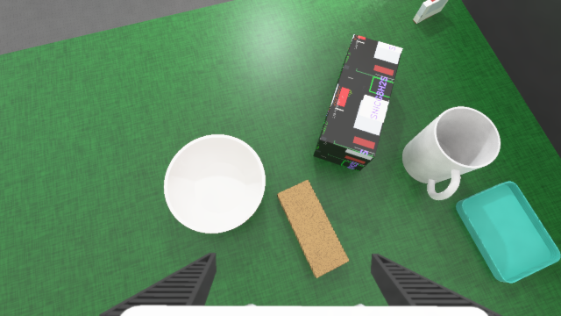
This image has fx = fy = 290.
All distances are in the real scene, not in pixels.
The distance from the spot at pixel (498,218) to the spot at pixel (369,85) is 282 mm.
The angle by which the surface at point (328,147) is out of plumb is 1°.
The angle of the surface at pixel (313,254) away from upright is 90°.
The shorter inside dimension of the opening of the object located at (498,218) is 95 mm.
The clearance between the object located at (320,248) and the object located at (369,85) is 44 mm.
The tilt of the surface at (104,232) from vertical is 90°.
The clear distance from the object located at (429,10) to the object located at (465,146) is 229 mm.
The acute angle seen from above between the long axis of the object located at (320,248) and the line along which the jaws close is 64°.
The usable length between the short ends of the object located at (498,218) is 121 mm.
